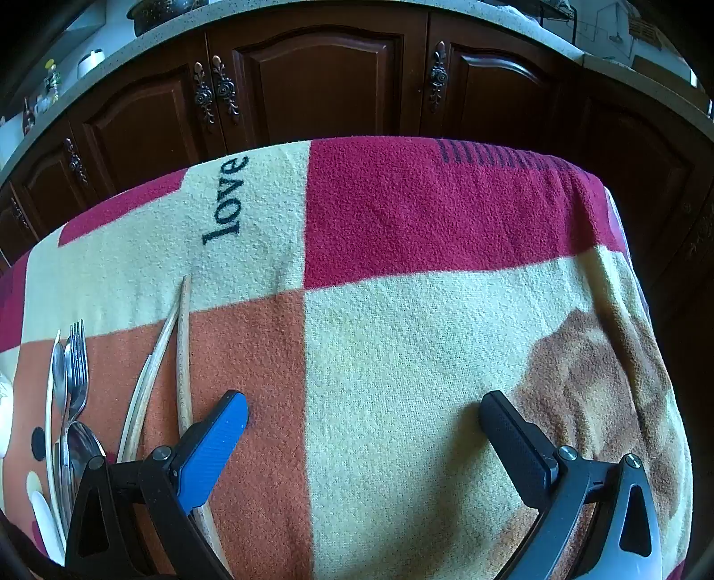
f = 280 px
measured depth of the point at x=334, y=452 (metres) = 0.098
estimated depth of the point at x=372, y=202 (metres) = 0.138
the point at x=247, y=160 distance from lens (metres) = 0.137
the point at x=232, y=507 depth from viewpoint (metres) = 0.082
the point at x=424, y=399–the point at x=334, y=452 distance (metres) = 0.043
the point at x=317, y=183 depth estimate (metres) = 0.137
